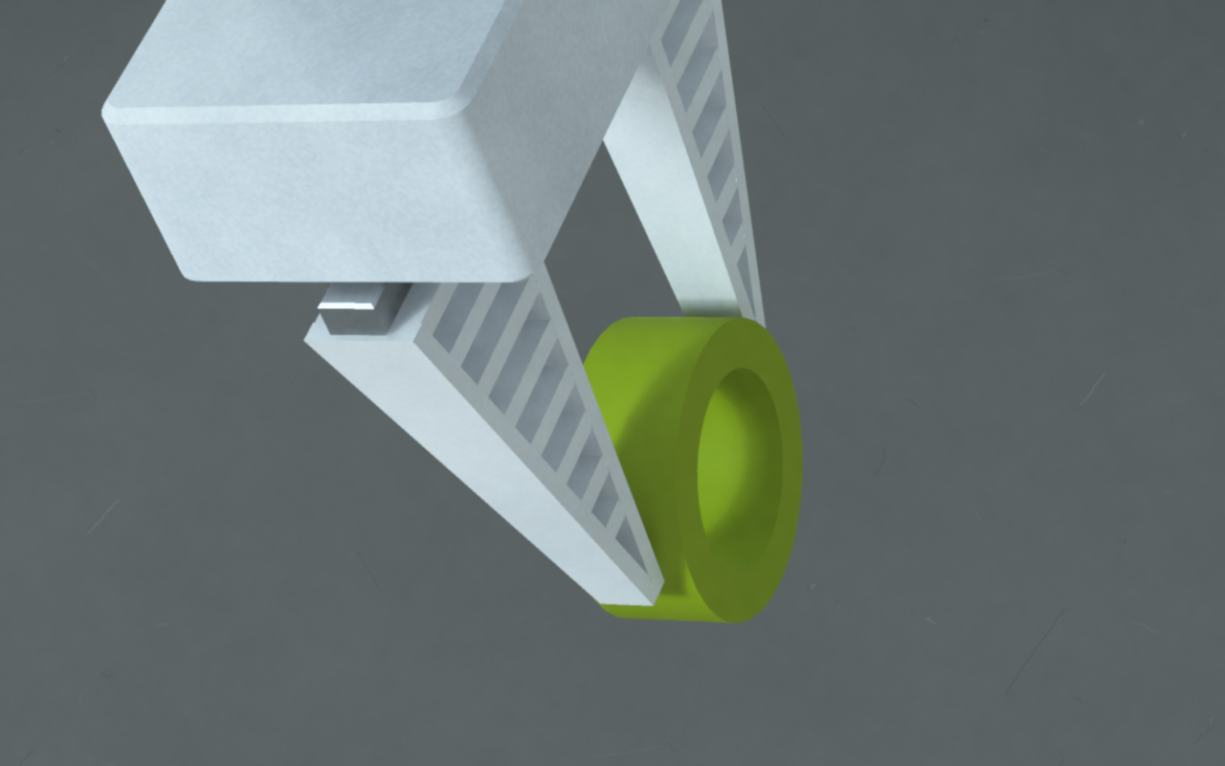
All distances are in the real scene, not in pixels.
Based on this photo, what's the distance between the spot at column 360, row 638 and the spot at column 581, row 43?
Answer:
34.5 cm
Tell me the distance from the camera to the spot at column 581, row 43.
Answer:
57.1 cm
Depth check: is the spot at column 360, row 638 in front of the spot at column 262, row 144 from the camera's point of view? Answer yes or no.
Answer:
no
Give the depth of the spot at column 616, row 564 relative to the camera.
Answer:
63.4 cm
